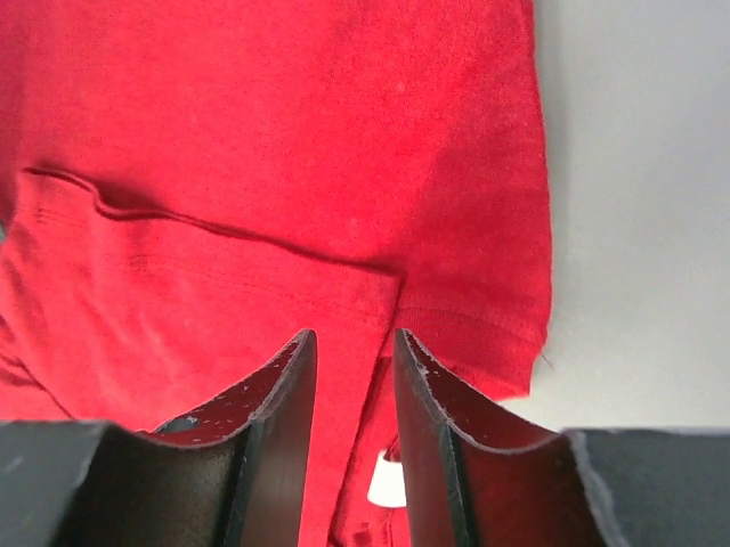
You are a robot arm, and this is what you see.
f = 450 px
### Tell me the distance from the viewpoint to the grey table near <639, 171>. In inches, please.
5.6 inches.

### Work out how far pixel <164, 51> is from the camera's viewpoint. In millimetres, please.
172 millimetres.

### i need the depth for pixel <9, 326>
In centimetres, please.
24.5 centimetres.

